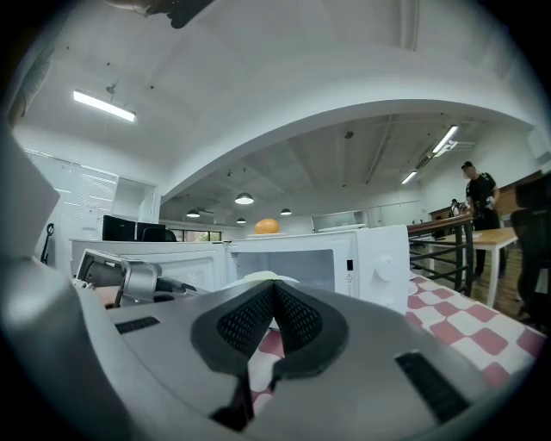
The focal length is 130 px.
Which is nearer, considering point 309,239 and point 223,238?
point 309,239

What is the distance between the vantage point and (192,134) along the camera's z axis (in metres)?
2.31

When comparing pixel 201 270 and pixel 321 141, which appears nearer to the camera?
pixel 201 270

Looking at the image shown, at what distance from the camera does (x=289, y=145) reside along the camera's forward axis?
319.7cm

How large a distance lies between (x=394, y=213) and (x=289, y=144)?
547.1cm

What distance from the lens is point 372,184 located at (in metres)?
5.15

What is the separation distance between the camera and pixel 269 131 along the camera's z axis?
1.29 m

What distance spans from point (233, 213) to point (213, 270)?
21.106 feet

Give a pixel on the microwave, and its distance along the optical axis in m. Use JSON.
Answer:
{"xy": [380, 257], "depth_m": 0.188}

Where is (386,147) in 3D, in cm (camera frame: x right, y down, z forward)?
(332.0, -214.8, 292.3)

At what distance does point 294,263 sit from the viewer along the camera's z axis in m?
0.54

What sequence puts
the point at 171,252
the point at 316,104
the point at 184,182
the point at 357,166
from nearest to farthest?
the point at 171,252 → the point at 316,104 → the point at 184,182 → the point at 357,166

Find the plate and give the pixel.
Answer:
[240,282]

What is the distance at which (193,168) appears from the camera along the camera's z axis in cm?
196.0

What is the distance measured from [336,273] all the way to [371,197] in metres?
6.47

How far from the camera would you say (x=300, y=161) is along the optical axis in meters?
3.90

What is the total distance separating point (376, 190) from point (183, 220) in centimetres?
884.8

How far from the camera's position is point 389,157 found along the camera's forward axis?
333.5 centimetres

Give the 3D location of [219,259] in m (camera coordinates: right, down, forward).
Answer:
(-0.157, 0.113, 0.333)
